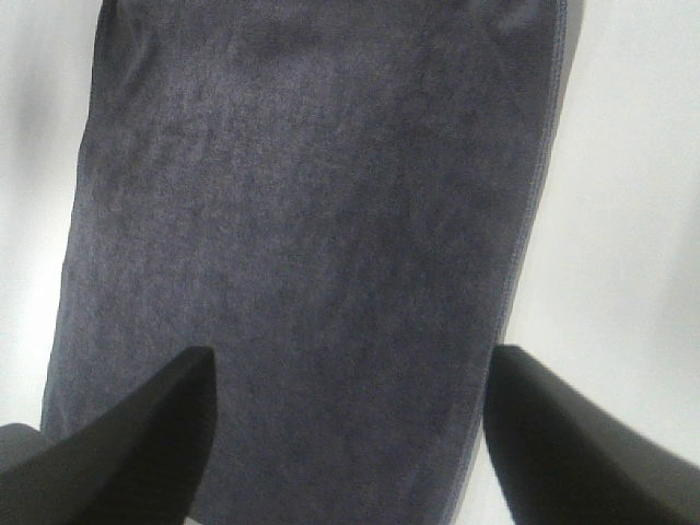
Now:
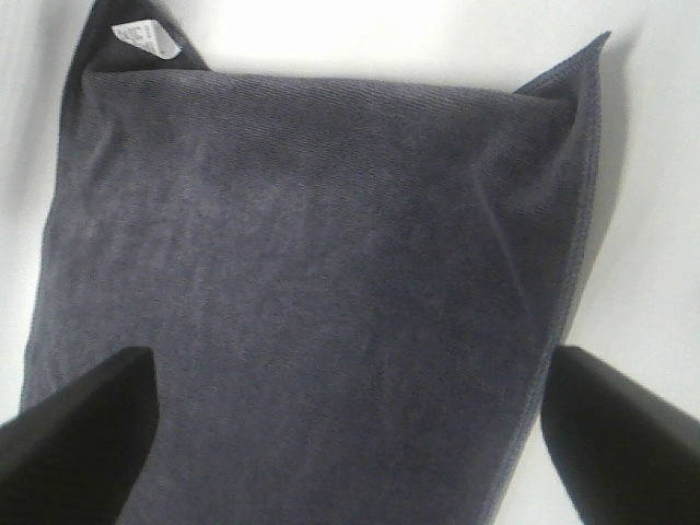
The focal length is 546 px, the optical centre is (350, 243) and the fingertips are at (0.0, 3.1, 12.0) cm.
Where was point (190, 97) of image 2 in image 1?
out of view
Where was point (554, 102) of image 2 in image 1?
out of view
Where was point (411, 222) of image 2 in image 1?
[423, 69]
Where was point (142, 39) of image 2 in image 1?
out of view
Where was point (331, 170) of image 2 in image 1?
[352, 39]
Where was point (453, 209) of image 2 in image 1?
[457, 50]
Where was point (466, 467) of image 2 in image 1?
[488, 258]
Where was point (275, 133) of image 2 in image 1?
[301, 15]
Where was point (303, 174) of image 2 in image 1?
[327, 48]
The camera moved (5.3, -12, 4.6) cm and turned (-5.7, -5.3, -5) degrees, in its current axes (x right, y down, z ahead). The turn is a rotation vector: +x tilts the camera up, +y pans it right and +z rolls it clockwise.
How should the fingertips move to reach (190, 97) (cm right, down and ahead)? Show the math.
Same point in image 1: out of view, so can't triangulate
Estimated depth ≈ 31.1 cm
Right of the camera ≈ -9.0 cm
Down from the camera ≈ -8.2 cm
Offset = (right, down, depth) - fingertips = (-9.0, -8.2, 31.1) - (0.0, 3.1, 12.0) = (-9.0, -11.3, 19.1) cm
If I closed now, would that point be between the fingertips? no
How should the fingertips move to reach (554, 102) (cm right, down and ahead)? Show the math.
Same point in image 1: out of view, so can't triangulate
Estimated depth ≈ 23.1 cm
Right of the camera = (x - centre x) × depth / focal length = (554 - 350) × 23.1 / 546 = 8.6 cm
Down from the camera = (y - centre y) × depth / focal length = (102 - 243) × 23.1 / 546 = -6.0 cm
Offset = (right, down, depth) - fingertips = (8.6, -6.0, 23.1) - (0.0, 3.1, 12.0) = (8.6, -9.1, 11.1) cm
If I closed now, would that point be between the fingertips? no
